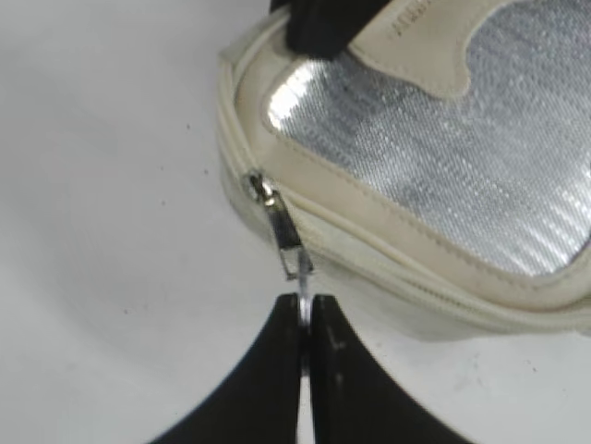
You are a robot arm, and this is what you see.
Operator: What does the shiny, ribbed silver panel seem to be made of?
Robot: Metallic-looking fabric or plastic
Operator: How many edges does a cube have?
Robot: A cube has twelve edges.
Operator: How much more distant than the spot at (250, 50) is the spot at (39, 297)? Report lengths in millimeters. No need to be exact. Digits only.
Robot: 114
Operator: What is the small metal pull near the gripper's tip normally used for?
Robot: It is used to slide a zipper open or closed.
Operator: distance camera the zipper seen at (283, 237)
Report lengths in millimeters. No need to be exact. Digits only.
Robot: 128
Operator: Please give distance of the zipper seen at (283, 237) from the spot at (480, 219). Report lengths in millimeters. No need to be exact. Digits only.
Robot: 61
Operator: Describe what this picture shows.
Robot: A dark gripper is at the zipper pull of a cream and silver bag or pouch resting on a pale surface.
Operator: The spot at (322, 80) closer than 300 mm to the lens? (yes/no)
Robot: yes
